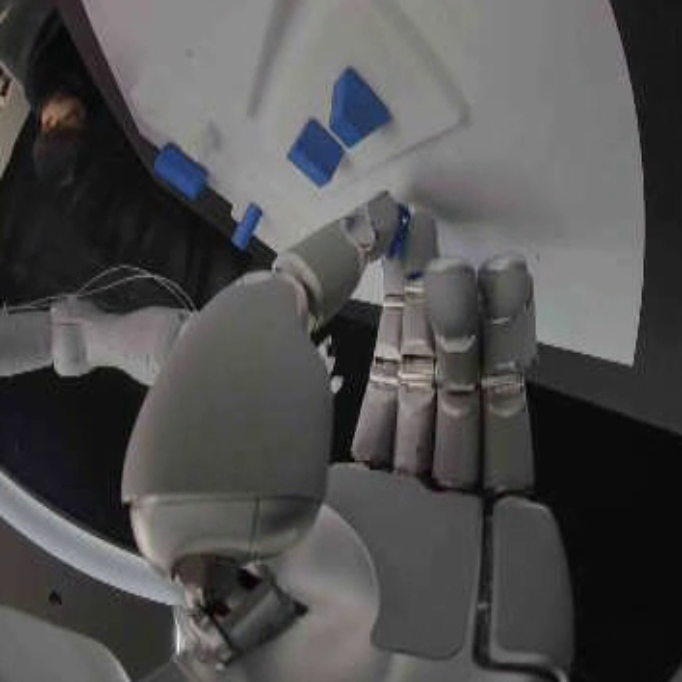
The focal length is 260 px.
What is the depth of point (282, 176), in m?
0.181
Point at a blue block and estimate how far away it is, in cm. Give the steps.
Location: (357, 112)
Edges: (333, 88), (371, 131)
Size in pixels = √((371 − 333)² + (131 − 88)²) = 57 px
Actual size ≈ 1.8 cm
Distance from the camera = focal length × actual size / size in pixels = 260 × 1.8 / 57 = 8.2 cm
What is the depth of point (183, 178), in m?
0.247
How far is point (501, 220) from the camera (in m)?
0.103
